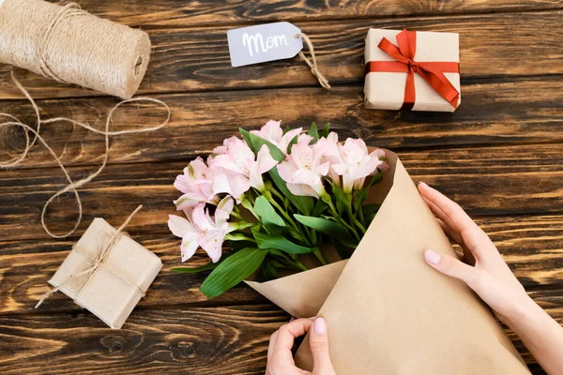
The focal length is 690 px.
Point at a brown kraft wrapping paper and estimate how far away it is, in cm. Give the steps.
Pixel: (316, 278)
Opposite edges: (282, 308), (395, 157)
Size in the image = √((395 − 282)² + (308 − 157)²) = 189 px
Actual size ≈ 19.5 cm
Distance from the camera = focal length × actual size / size in the image = 690 × 19.5 / 189 = 71.2 cm
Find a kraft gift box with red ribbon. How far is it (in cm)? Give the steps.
Pixel: (412, 70)
Opposite edges: (365, 66), (459, 75)
Size in the image = √((459 − 365)² + (75 − 66)²) = 94 px
Actual size ≈ 11.7 cm
Distance from the camera = focal length × actual size / size in the image = 690 × 11.7 / 94 = 85.9 cm
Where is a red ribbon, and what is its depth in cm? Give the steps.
Pixel: (415, 67)
Opposite edges: (377, 46), (459, 96)
Size in the image = √((459 − 377)² + (96 − 46)²) = 96 px
Actual size ≈ 11.8 cm
Distance from the camera = focal length × actual size / size in the image = 690 × 11.8 / 96 = 84.8 cm
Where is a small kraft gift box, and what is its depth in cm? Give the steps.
Pixel: (106, 273)
Opposite edges: (36, 307), (155, 255)
Size in the image = √((155 − 36)² + (307 − 255)²) = 130 px
Actual size ≈ 15.1 cm
Distance from the camera = focal length × actual size / size in the image = 690 × 15.1 / 130 = 80.1 cm
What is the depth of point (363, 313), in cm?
67.1
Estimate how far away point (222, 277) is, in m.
0.738
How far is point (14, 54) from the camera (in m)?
0.854
